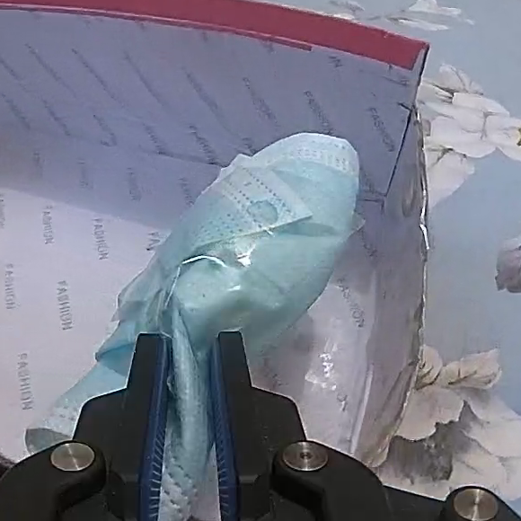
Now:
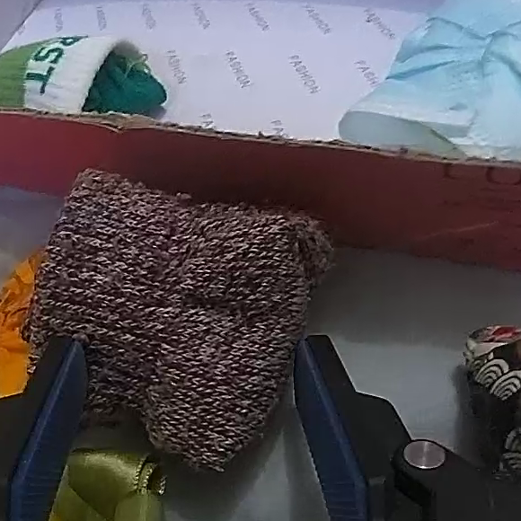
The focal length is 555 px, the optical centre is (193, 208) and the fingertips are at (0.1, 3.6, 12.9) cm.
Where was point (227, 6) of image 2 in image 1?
[28, 204]
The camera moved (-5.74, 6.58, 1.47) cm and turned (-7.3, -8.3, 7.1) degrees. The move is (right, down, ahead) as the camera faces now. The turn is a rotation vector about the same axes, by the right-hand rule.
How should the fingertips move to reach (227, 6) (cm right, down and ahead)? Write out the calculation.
Match in image 1: (28, 204)
Lens distortion: too large to triangulate
Estimated depth ≈ 24.0 cm
Right of the camera ≈ 1.6 cm
Down from the camera ≈ -9.2 cm
From the fingertips = (right, down, depth) - fingertips = (1.6, -9.2, 24.0) - (0.1, 3.6, 12.9) = (1.5, -12.8, 11.1) cm
Is that point where the fingertips would close? no
